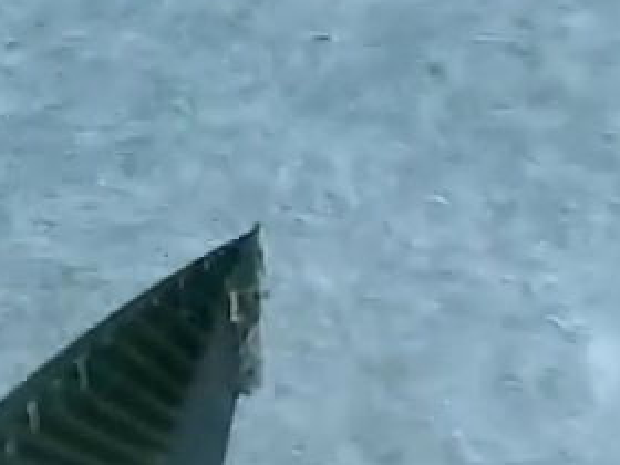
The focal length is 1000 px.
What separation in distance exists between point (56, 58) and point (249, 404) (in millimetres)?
91

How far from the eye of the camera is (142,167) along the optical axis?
22.2 cm

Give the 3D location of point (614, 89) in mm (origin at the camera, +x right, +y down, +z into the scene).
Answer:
(60, -28, 196)

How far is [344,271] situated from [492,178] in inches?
1.53

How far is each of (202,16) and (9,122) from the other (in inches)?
2.07

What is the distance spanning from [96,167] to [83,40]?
0.029m

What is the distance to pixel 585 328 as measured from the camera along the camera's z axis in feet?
0.708

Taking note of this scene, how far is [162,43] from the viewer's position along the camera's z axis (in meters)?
0.211

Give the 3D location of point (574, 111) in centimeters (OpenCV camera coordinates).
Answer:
(5.3, -2.4, 19.9)

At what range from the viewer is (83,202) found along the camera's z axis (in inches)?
8.97

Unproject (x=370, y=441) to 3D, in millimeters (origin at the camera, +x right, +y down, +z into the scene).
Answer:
(14, 47, 236)

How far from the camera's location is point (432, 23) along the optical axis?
0.650 feet

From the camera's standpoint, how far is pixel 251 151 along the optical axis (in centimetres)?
21.6

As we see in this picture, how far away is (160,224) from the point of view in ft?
0.742

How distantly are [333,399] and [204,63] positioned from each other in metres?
0.082

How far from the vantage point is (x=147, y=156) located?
22.1cm

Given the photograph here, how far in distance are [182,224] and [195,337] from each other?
108 mm

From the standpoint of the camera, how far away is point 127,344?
0.377ft
